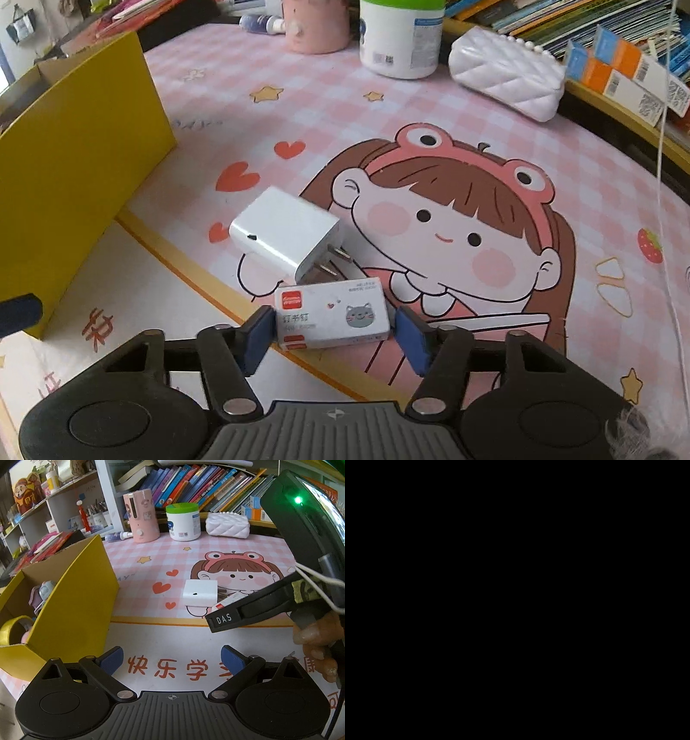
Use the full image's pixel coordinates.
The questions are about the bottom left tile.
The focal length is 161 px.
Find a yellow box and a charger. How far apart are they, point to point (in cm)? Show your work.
Yellow box: pixel (71, 598), depth ≈ 15.3 cm
Charger: pixel (200, 592), depth ≈ 23.0 cm
Difference across the image ≈ 15.2 cm
Depth difference = 23.0 − 15.3 = 7.7 cm
Straight-line distance = √(difference across the image² + depth difference²) = √(15.2² + 7.7²) = 17.0 cm
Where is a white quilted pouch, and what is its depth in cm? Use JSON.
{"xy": [227, 526], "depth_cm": 37.6}
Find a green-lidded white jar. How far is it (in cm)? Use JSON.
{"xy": [183, 521], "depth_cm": 37.6}
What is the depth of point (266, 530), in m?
0.424
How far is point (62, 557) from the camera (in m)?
0.244
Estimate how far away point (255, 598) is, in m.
0.097
